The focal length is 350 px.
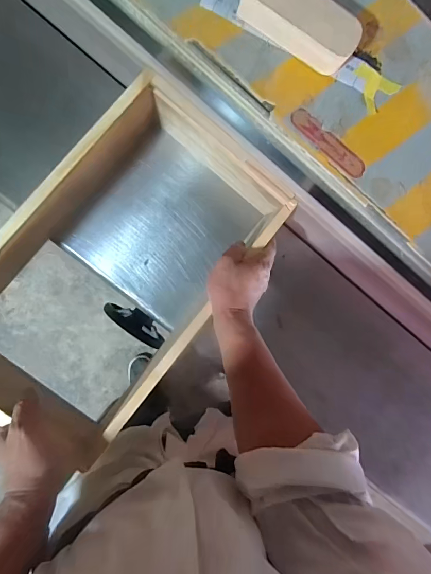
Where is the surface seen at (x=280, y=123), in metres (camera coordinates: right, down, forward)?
(0.069, -0.172, 0.351)

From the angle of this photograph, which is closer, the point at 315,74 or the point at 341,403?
the point at 315,74

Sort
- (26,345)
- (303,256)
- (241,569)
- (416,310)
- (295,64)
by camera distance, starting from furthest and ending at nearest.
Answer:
(26,345) → (303,256) → (416,310) → (295,64) → (241,569)

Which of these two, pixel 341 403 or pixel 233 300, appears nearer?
pixel 233 300

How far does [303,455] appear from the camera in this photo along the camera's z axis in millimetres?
317

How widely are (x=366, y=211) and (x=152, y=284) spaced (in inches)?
12.98

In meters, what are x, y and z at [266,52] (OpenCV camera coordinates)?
(0.054, -0.248, 0.350)

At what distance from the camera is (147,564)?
282 millimetres

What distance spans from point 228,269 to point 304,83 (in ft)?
0.735

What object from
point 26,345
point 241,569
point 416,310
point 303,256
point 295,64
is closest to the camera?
point 241,569

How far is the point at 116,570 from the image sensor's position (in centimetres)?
28.6

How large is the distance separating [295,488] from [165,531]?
11.6 cm

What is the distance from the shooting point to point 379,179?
1.209 ft

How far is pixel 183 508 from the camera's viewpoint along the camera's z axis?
0.317 meters

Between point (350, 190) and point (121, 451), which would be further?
point (121, 451)

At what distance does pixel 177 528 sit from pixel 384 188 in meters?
0.384

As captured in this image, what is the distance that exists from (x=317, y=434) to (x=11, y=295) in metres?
1.266

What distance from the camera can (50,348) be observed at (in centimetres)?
131.9

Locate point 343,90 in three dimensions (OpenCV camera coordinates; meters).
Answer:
(0.139, -0.215, 0.362)

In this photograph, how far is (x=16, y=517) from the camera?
0.367 meters

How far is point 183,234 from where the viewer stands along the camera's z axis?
558mm

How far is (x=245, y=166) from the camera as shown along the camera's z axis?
0.454m

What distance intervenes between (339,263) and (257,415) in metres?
0.308
